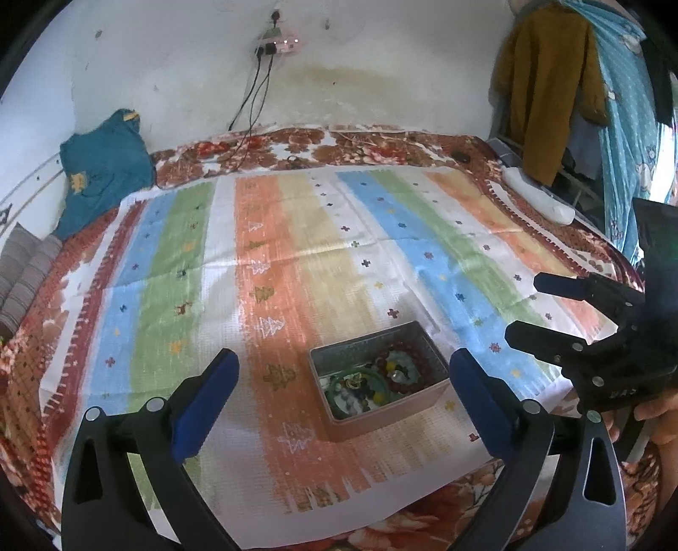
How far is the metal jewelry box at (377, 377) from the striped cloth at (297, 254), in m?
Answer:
~0.271 metres
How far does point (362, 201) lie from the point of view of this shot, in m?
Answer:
~0.656 metres
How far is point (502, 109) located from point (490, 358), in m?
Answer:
~1.402 metres
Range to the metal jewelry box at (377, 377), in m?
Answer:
~0.316 metres
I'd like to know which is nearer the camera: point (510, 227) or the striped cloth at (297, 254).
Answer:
the striped cloth at (297, 254)
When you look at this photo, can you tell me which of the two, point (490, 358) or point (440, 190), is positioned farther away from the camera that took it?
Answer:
point (440, 190)
